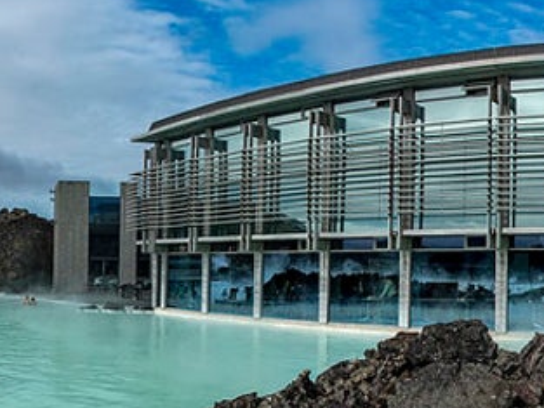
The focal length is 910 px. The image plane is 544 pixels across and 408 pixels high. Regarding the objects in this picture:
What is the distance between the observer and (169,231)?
39.1 metres

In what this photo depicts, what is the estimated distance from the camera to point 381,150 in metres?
29.7

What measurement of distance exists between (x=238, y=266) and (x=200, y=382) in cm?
1811

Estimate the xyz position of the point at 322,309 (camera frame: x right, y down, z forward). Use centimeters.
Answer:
(176, 377, 3219)

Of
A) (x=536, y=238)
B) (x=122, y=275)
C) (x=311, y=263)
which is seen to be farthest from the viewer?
(x=122, y=275)

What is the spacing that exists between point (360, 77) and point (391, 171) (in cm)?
342

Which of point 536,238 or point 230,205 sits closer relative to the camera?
point 536,238

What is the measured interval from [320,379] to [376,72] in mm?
19137

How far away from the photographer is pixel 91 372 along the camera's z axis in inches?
751

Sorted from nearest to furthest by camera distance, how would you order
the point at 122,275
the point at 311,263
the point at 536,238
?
the point at 536,238
the point at 311,263
the point at 122,275

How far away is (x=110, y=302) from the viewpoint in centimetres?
4381

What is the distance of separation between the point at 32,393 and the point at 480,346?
8.20 metres

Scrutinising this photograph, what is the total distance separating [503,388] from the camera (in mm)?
11133

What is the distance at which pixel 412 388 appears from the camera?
11.3 meters

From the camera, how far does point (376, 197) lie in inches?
1183

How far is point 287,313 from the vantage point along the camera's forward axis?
3367cm

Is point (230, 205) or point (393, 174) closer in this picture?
point (393, 174)

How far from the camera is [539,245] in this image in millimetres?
27756

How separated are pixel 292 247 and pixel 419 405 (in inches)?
871

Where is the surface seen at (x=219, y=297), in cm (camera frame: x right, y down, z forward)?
(-213, 382, 3671)

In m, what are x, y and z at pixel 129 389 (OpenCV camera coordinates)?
(-2.65, 3.45, 16.60)

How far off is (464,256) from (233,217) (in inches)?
372
